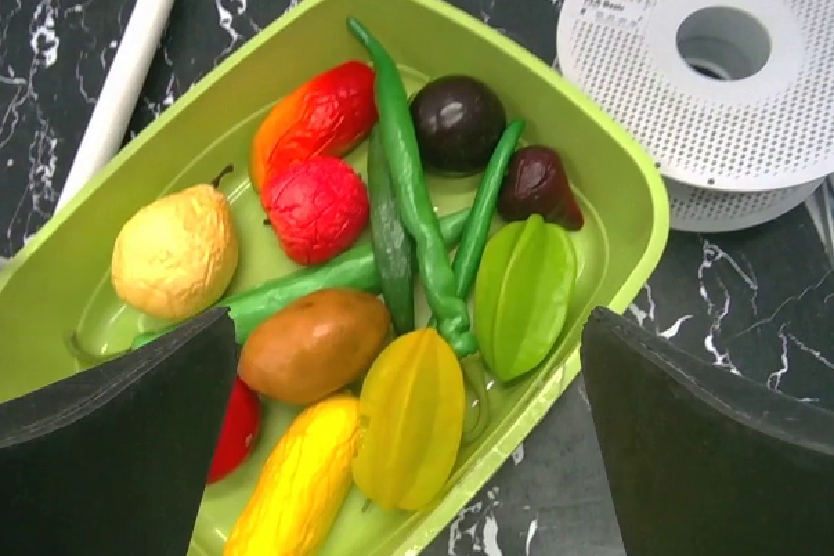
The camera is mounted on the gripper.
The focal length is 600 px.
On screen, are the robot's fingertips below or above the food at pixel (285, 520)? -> Above.
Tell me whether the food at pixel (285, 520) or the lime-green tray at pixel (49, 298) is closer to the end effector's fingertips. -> The food.
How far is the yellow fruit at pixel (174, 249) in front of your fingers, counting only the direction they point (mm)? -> 145 mm.
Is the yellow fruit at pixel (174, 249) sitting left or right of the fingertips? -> Left.
